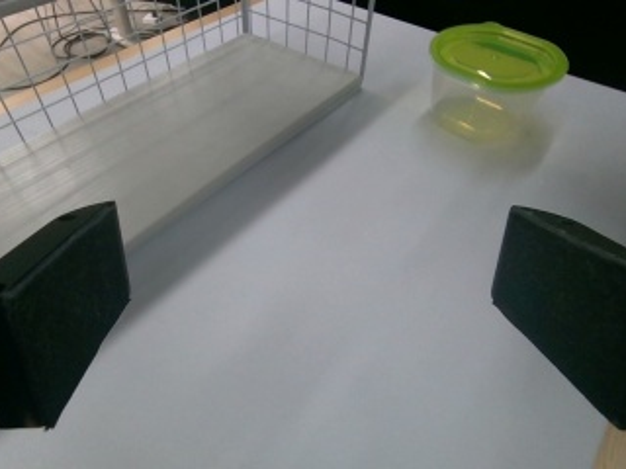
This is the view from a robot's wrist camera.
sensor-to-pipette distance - No pipette in view.
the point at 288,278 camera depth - 27.0 cm.
